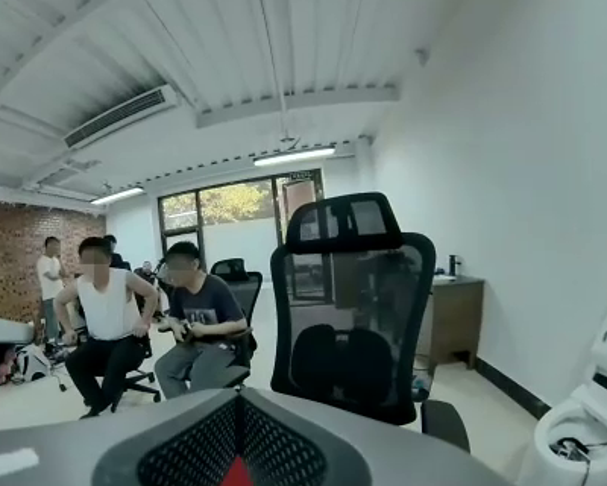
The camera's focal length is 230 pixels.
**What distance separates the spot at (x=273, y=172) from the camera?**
Maybe 425.6 cm.

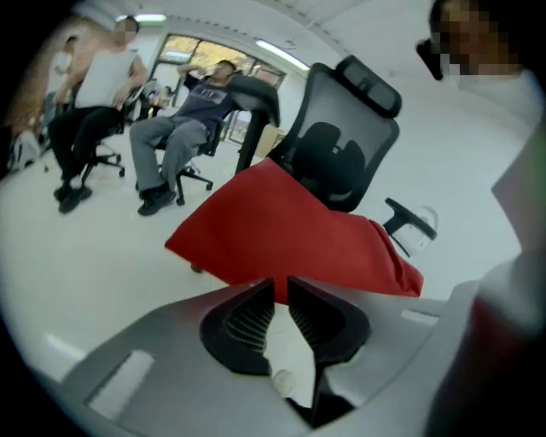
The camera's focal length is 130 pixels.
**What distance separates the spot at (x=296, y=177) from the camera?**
Maybe 51.7 cm.

